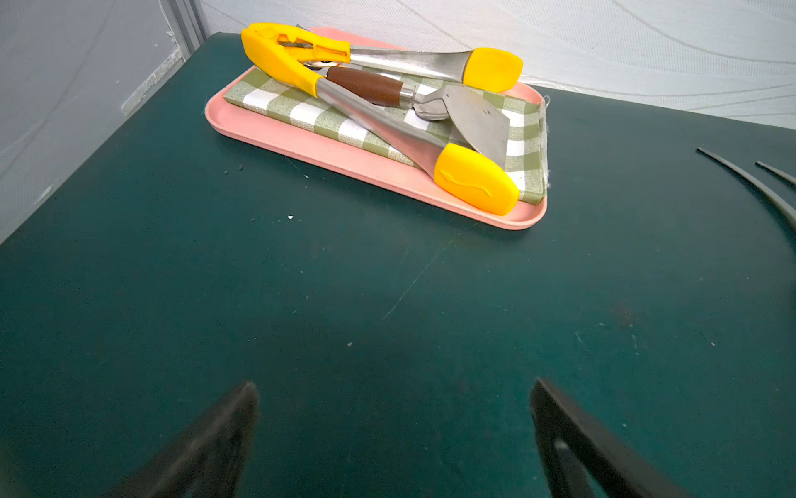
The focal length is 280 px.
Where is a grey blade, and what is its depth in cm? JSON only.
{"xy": [482, 123], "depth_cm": 26.1}
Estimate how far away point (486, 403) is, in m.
0.149
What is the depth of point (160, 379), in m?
0.140
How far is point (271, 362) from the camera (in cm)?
15.0
